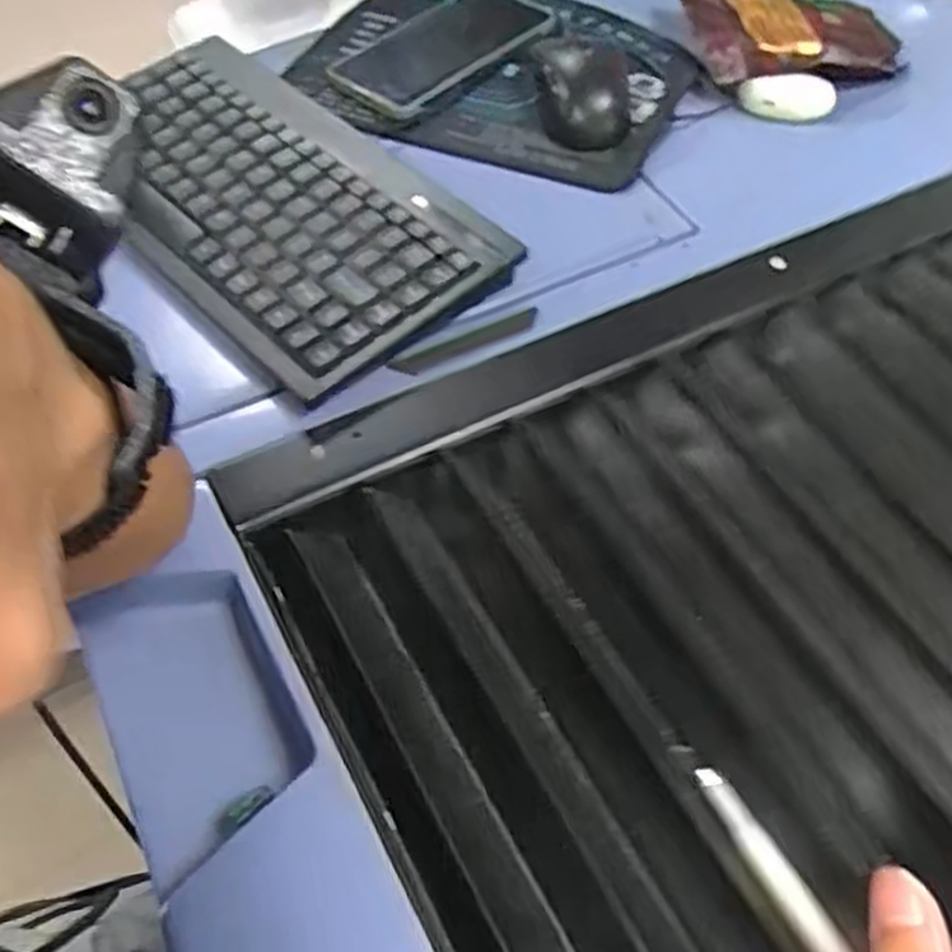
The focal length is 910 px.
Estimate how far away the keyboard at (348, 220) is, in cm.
51.7
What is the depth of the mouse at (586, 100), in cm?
59.1
